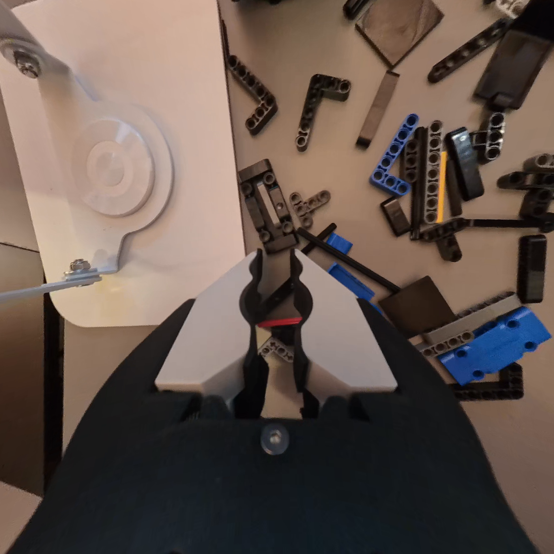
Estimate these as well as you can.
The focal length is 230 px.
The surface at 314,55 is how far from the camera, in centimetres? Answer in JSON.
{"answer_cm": 13.7}
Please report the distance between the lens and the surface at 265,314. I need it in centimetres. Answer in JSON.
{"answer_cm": 16.1}
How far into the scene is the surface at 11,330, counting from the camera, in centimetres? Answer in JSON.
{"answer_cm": 20.9}
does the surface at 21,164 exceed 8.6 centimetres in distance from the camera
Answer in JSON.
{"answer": true}
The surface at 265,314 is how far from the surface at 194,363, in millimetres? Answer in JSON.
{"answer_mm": 93}
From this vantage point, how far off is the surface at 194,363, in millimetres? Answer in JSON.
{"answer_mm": 69}
